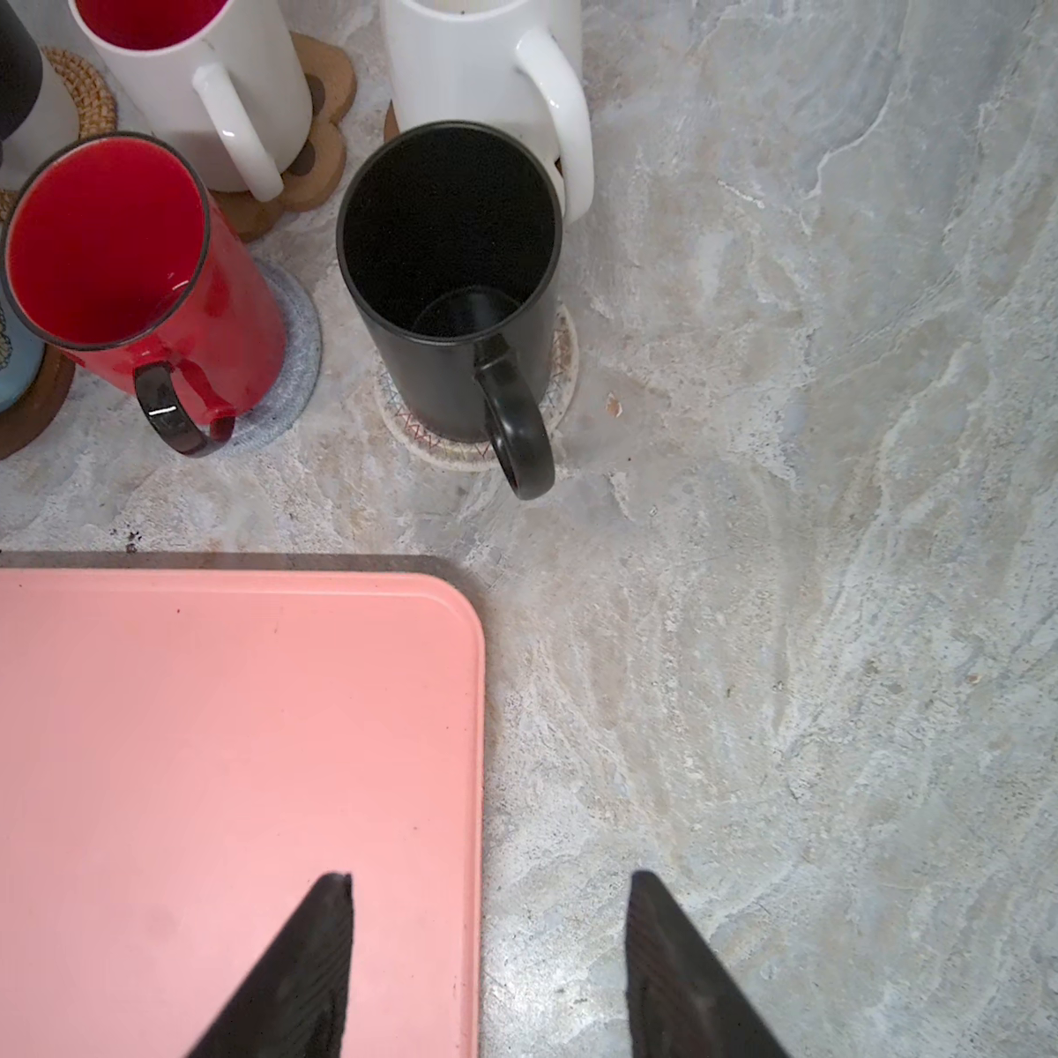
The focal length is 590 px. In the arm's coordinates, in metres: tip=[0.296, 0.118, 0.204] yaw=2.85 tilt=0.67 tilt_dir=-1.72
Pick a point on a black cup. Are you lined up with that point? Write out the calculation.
Black cup: at (450, 275)
Going straight down, the gripper lands at: (516, 764)
Offset right in the image ≈ -0.026 m
Offset up in the image ≈ 0.220 m
Image right, in the arm's axes = (cos(yaw), sin(yaw)) = (cos(2.85), sin(2.85)) = (-0.958, 0.287)
Image up, in the arm's axes = (-sin(yaw), cos(yaw)) = (-0.287, -0.958)
Move = offset right × image right + offset up × image up = -0.026 × (-0.958, 0.287) + 0.220 × (-0.287, -0.958) = (-0.038, -0.218) m
Goal = tip + move = (0.296, 0.118) + (-0.038, -0.218) = (0.258, -0.100) m
Length of the move = √((-0.038)² + (-0.218)²) = 0.221 m
Lined up (within 0.02 m)? 0.221 ≥ 0.02, so no
